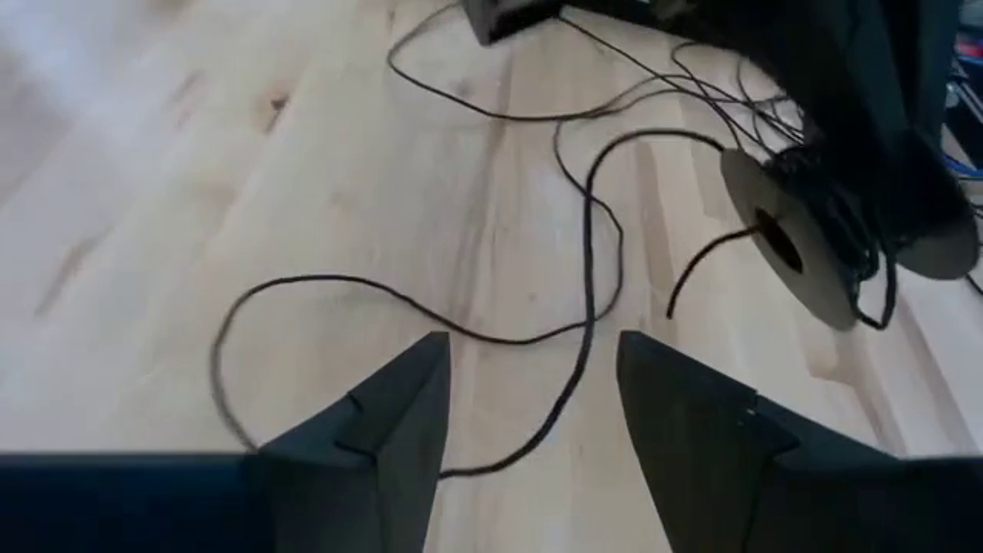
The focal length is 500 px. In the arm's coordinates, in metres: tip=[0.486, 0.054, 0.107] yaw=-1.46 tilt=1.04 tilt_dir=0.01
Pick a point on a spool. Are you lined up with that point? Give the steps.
Spool: pixel (790, 240)
Where the gripper would land, going straight down: (466, 492)
Offset right in the image ≈ 0.080 m
Offset up in the image ≈ 0.047 m
Image right, in the arm's axes = (cos(yaw), sin(yaw)) = (cos(-1.46), sin(-1.46)) = (0.111, -0.994)
Image up, in the arm's axes = (-sin(yaw), cos(yaw)) = (0.994, 0.111)
Move = offset right · image right + offset up · image up = 0.080 · (0.111, -0.994) + 0.047 · (0.994, 0.111) = (0.056, -0.074) m
Goal = tip + move = (0.486, 0.054) + (0.056, -0.074) = (0.542, -0.020) m
Length of the move = √(0.056² + (-0.074)²) = 0.093 m
Lined up (within 0.02 m)? 0.093 ≥ 0.02, so no
